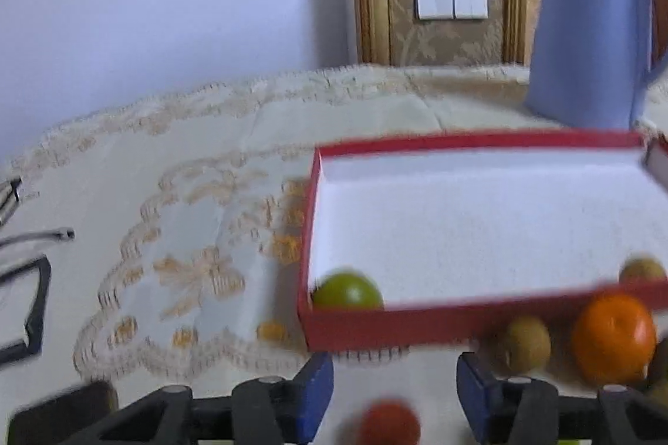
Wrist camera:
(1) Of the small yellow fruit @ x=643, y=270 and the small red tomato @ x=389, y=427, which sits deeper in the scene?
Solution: small yellow fruit
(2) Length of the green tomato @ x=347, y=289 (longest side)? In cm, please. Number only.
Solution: 3.2
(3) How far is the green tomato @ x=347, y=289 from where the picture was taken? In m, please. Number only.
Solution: 0.209
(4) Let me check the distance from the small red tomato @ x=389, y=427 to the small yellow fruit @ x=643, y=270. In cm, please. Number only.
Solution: 16.5
